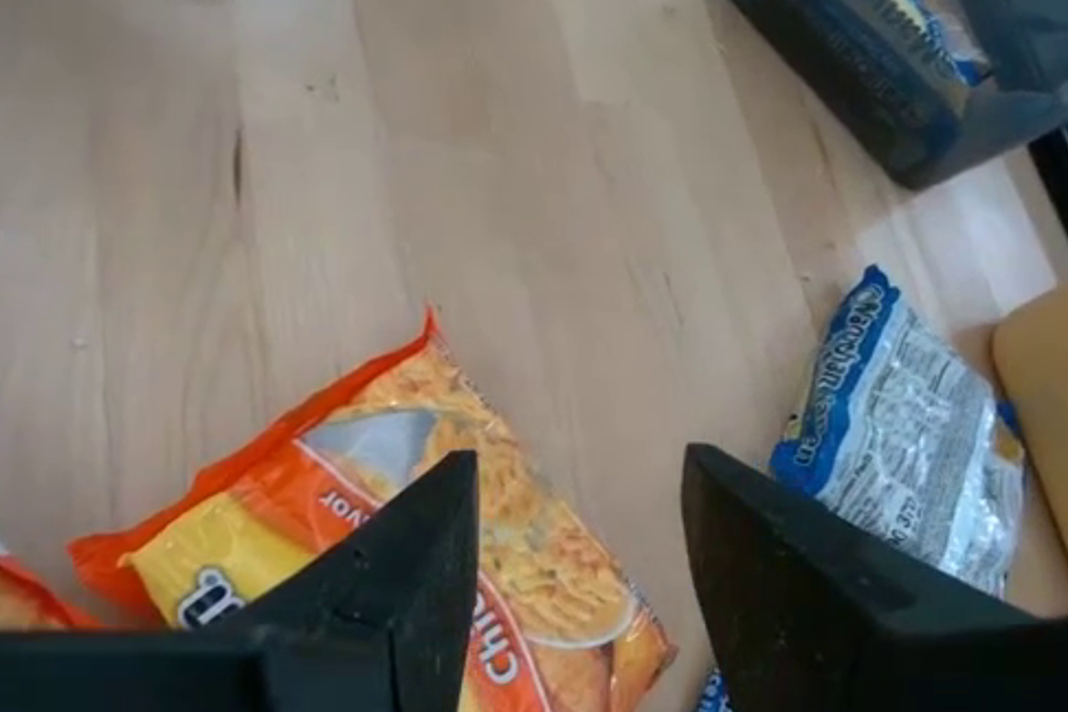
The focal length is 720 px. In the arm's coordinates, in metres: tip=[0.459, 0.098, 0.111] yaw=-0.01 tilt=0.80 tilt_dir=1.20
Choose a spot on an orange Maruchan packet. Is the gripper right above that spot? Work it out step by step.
Orange Maruchan packet: at (568, 647)
Going straight down, the gripper lands at: (404, 571)
Gap right in the image ~ 0.041 m
Gap up in the image ~ -0.022 m
Image right, in the arm's axes = (cos(yaw), sin(yaw)) = (cos(-0.01), sin(-0.01)) = (1.000, -0.010)
Image up, in the arm's axes = (-sin(yaw), cos(yaw)) = (0.010, 1.000)
Move = gap right * image right + gap up * image up = 0.041 * (1.000, -0.010) + (-0.022) * (0.010, 1.000) = (0.041, -0.022) m
New position = tip + move = (0.459, 0.098) + (0.041, -0.022) = (0.500, 0.076) m
Distance to move = sqrt(0.041**2 + (-0.022)**2) = 0.047 m
Lined up (within 0.02 m)? 0.047 >= 0.02, so no
